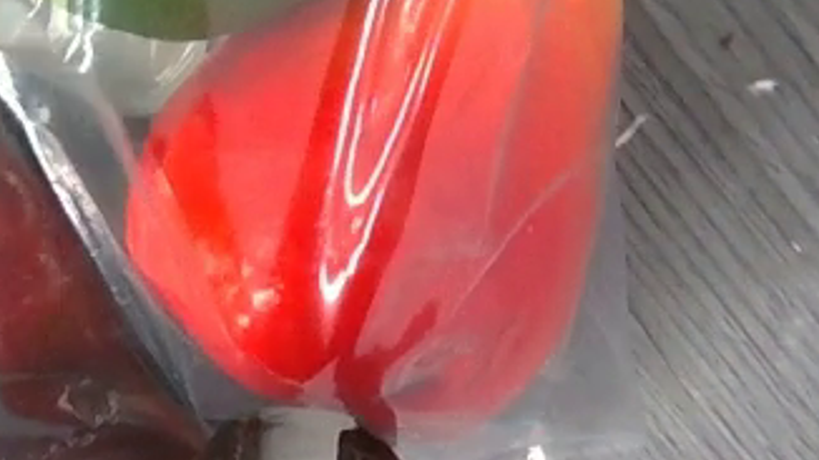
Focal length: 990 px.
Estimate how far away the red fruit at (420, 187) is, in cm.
12.0
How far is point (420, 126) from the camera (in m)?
0.109
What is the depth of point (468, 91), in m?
0.110
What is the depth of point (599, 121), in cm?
12.4
